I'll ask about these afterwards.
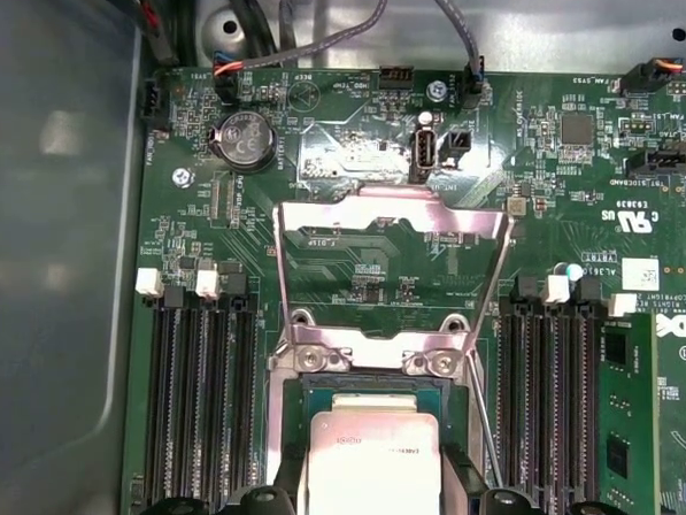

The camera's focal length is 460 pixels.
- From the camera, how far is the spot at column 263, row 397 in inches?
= 6.4
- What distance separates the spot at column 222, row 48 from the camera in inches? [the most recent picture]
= 7.6
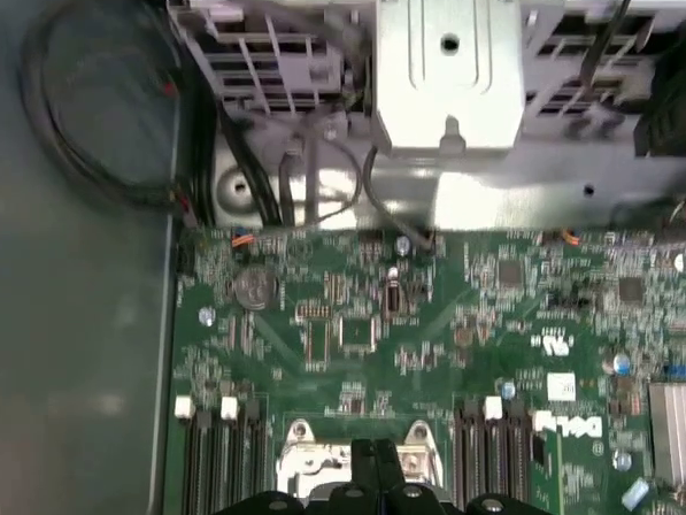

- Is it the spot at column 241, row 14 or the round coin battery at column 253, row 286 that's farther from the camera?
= round coin battery at column 253, row 286
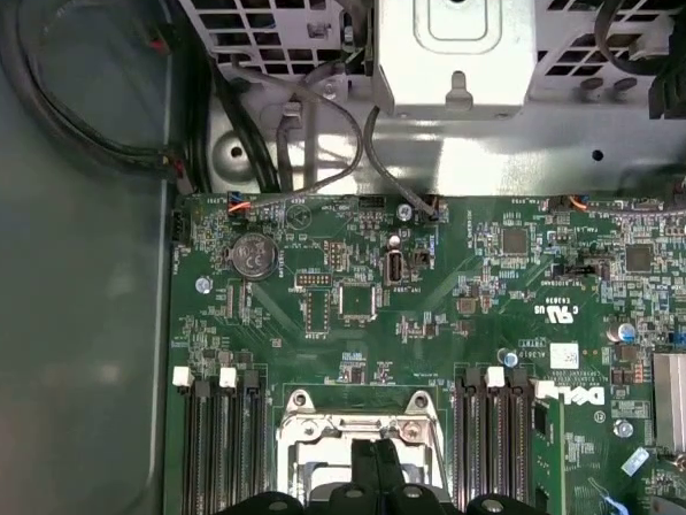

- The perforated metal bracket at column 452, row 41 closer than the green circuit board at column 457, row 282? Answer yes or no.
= Yes.
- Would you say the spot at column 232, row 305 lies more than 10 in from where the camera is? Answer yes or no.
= No.
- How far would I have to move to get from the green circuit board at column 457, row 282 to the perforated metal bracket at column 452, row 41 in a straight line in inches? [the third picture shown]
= 4.3
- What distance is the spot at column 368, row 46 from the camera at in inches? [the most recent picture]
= 6.3
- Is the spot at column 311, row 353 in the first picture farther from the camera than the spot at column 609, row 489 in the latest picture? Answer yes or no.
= No.
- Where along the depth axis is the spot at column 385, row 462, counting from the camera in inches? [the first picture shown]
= 5.4
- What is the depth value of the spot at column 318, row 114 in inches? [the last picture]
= 9.3
